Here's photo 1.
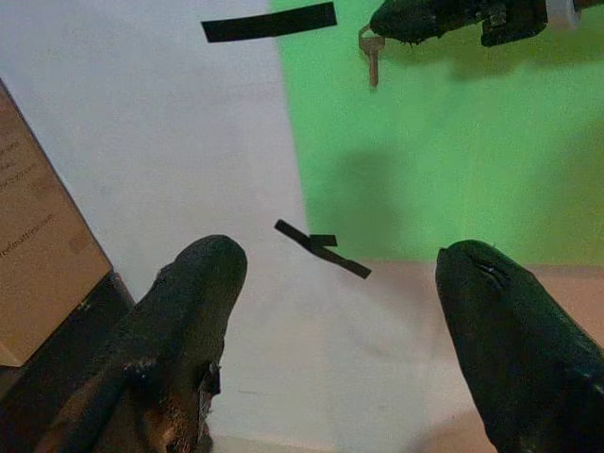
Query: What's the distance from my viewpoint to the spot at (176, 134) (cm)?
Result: Approx. 40.1 centimetres
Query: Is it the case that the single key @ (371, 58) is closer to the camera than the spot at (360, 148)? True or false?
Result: True
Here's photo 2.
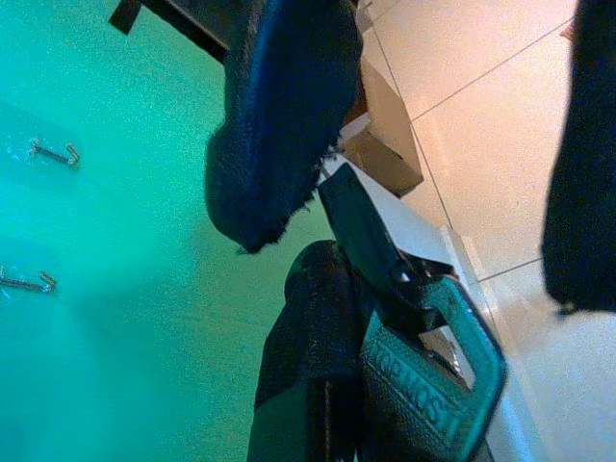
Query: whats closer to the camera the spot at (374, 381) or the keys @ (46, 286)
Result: The spot at (374, 381)
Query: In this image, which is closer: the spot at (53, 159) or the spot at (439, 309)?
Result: The spot at (439, 309)
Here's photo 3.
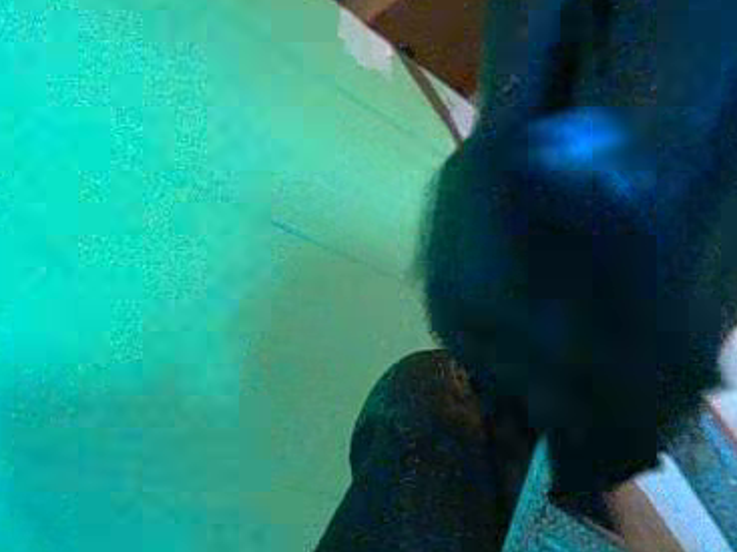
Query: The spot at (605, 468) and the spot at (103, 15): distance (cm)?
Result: Approx. 35.3 centimetres
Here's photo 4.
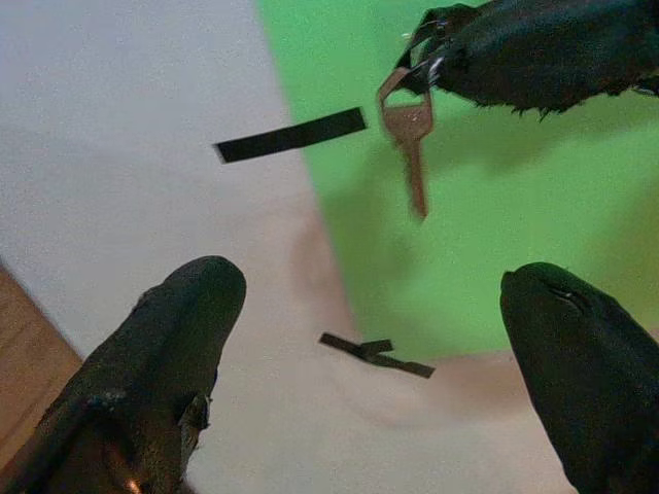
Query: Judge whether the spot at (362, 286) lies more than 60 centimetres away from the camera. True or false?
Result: False
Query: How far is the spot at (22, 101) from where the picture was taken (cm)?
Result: Approx. 31.2 centimetres
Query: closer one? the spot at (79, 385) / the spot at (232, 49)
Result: The spot at (79, 385)
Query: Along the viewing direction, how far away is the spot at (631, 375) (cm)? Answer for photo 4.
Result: Approx. 6.2 centimetres
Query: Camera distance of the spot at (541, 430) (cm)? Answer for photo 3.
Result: Approx. 6.0 centimetres
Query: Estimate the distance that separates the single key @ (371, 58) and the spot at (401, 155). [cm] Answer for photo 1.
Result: Approx. 9.3 centimetres
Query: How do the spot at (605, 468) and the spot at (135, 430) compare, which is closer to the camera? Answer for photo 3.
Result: The spot at (605, 468)
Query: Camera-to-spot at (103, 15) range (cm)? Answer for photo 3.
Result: Approx. 36.3 centimetres
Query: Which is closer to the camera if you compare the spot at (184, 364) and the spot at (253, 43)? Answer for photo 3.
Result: The spot at (184, 364)
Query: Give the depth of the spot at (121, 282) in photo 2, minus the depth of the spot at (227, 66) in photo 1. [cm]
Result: -10.5 centimetres
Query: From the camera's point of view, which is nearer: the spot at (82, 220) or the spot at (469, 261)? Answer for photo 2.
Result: The spot at (82, 220)
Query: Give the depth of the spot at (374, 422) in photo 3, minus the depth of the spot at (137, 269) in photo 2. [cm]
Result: -17.9 centimetres
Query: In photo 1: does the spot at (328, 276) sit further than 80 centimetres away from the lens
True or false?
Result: False
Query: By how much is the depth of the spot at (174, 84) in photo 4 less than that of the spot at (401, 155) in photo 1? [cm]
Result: 6.1 centimetres
